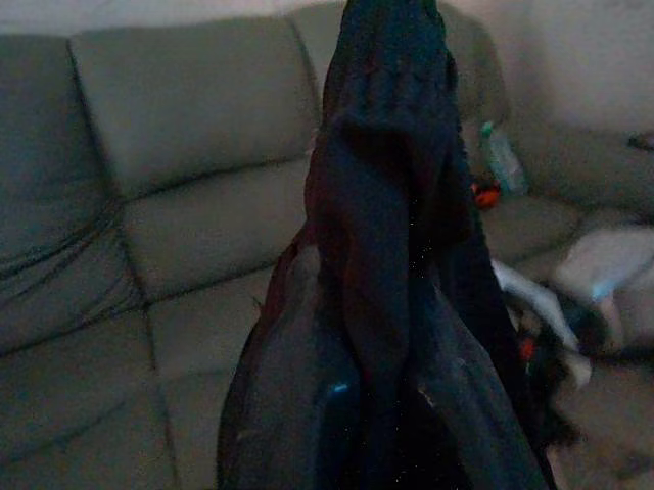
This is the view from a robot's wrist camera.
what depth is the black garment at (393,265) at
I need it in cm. The depth is 6.1 centimeters.
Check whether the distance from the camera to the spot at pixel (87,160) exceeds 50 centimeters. yes
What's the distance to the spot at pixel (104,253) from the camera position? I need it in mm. Approximately 854 millimeters.
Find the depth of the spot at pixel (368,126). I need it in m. It's 0.064 meters away.
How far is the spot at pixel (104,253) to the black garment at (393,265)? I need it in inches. Estimated: 36.5 inches.
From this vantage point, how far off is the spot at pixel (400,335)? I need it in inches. Roughly 2.3 inches from the viewpoint.
